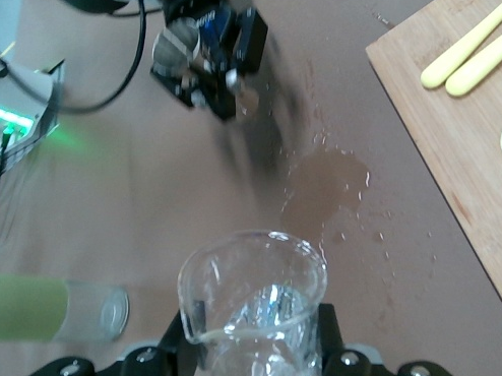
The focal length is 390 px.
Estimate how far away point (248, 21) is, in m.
0.32
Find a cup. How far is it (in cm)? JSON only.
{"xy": [250, 289], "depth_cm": 16.0}
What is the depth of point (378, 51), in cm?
40.3
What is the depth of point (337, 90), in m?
0.44
